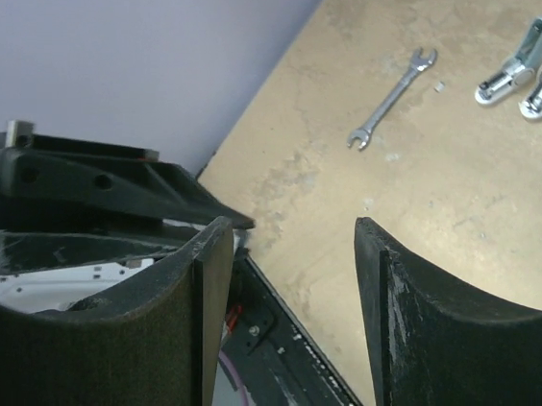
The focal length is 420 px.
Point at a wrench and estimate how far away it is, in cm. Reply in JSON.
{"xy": [418, 62], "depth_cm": 57.3}
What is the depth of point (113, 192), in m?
0.213
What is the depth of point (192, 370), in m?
0.091
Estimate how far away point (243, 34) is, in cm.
74.7
